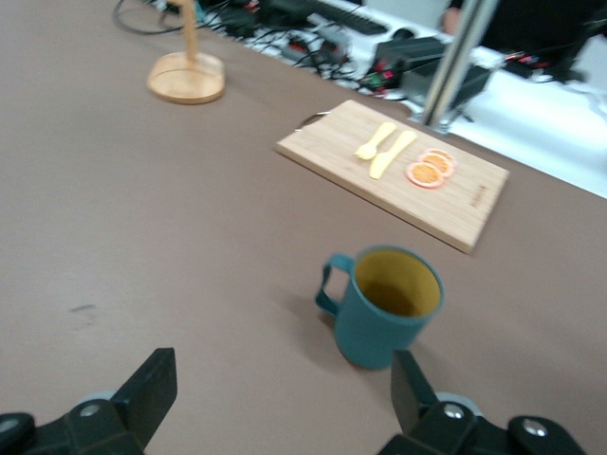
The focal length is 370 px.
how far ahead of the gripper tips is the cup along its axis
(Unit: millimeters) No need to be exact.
Estimated 204 mm.
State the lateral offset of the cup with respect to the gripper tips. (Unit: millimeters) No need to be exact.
It's 97 mm right.
